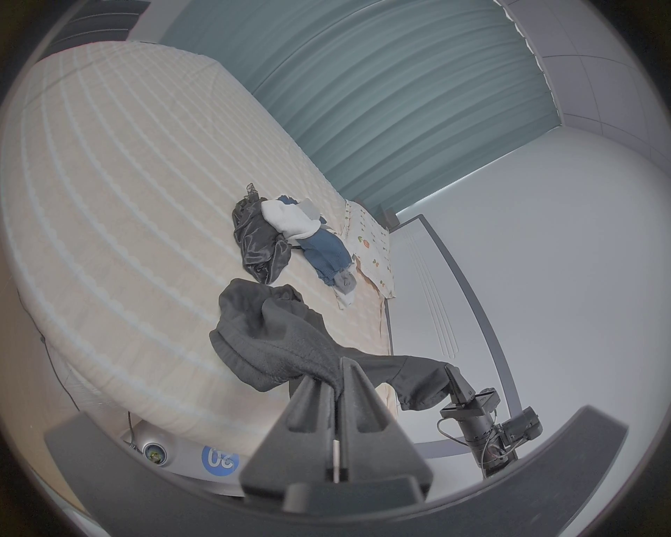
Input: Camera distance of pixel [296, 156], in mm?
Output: Roughly 987 millimetres.
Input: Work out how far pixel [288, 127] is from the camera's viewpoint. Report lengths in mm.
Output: Roughly 1297 millimetres.
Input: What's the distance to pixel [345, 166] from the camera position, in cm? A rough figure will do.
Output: Roughly 149 centimetres.
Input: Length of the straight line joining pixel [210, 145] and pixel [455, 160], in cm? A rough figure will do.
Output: Roughly 182 centimetres.
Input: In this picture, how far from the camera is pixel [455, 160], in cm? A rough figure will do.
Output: Roughly 131 centimetres.
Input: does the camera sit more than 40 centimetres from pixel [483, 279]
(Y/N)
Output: Y.
